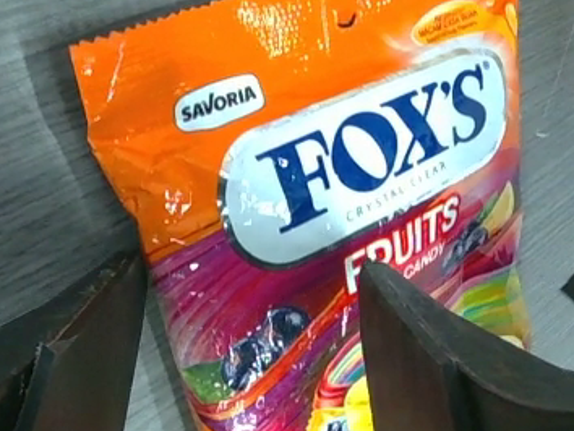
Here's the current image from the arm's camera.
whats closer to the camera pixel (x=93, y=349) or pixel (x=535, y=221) Pixel (x=93, y=349)
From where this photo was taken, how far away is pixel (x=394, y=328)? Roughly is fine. 11 centimetres
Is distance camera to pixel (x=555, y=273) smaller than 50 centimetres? Yes
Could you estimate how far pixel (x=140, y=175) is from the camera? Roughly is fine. 13 centimetres
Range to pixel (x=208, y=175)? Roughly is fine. 14 centimetres
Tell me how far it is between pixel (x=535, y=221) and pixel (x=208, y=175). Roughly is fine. 16 centimetres
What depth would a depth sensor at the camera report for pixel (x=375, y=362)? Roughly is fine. 13 centimetres
